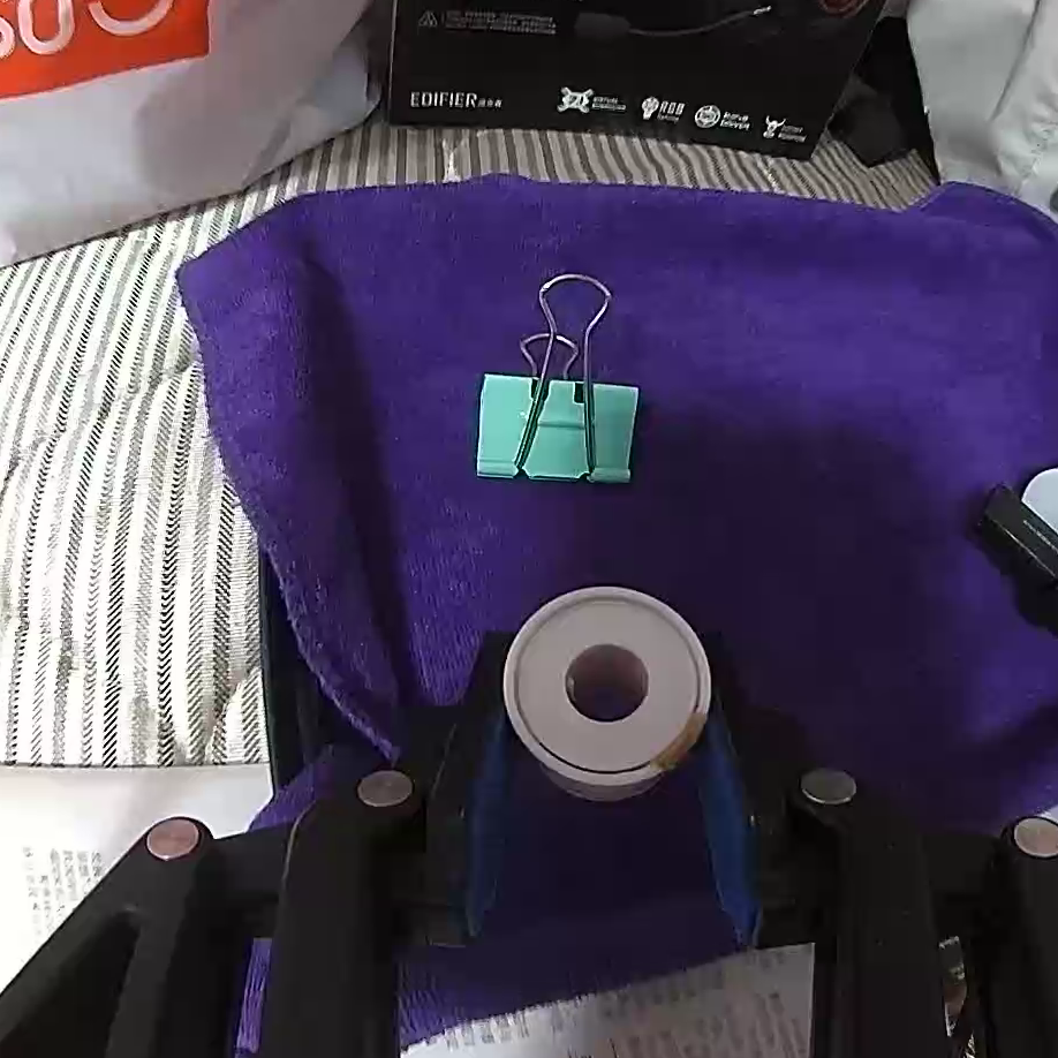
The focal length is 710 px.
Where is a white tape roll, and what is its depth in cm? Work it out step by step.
Pixel: (603, 673)
Opposite edges: (530, 750), (686, 622)
Size in the image = √((686 − 530)² + (750 − 622)²) = 202 px
Real size ≈ 2.9 cm
Depth = focal length × real size ÷ size in the image = 710 × 2.9 ÷ 202 = 10.2 cm
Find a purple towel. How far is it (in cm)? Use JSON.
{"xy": [840, 372], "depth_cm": 24.0}
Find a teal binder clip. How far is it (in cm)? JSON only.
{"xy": [539, 424], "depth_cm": 18.4}
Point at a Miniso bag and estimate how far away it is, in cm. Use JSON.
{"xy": [136, 44], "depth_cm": 14.0}
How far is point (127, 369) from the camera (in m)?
0.188
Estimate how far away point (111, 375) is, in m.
0.185
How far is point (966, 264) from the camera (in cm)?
26.6
